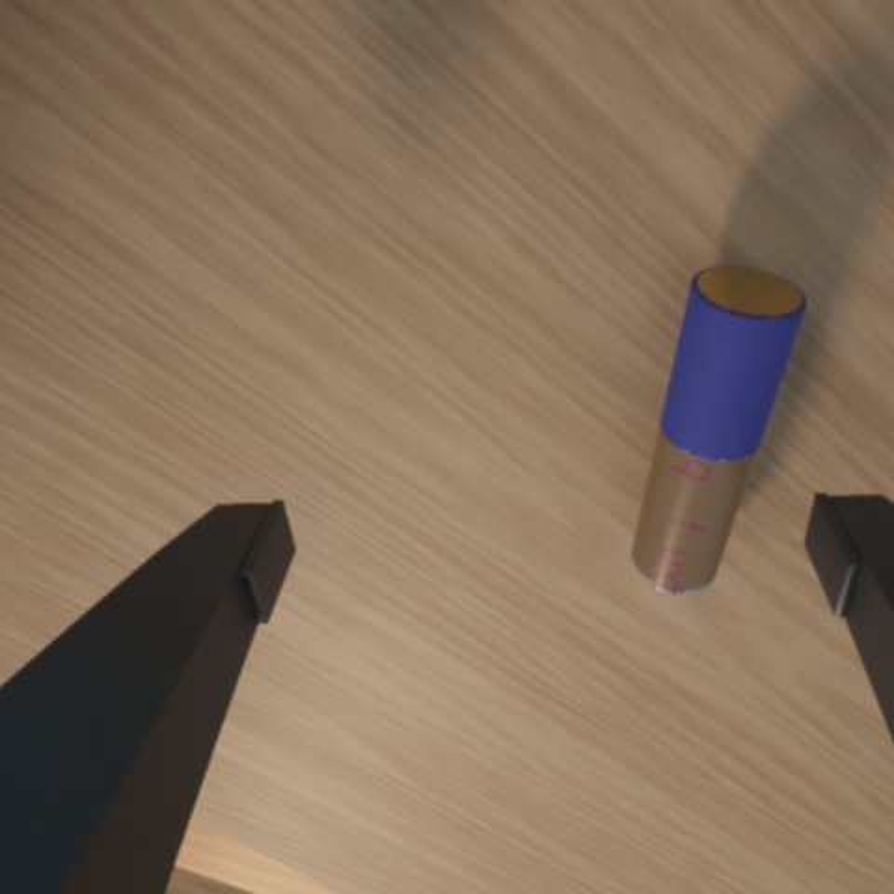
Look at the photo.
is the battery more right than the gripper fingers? Yes
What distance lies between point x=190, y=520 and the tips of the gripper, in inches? 3.2 inches
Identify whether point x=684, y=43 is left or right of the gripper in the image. Right
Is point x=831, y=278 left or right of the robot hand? Right
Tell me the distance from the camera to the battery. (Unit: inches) 3.9 inches
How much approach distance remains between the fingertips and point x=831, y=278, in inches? 0.5 inches
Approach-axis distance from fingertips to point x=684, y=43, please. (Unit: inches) 0.5 inches
